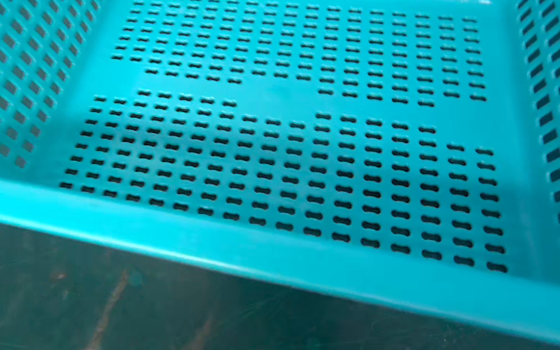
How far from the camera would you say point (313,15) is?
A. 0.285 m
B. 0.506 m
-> A
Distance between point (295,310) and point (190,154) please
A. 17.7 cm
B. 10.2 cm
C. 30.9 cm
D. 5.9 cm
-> B
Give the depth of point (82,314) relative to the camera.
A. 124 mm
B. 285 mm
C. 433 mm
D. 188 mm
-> D
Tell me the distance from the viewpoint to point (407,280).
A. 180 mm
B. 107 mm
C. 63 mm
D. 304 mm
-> B
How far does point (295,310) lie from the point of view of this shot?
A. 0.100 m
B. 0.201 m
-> B
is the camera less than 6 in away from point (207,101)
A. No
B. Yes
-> A
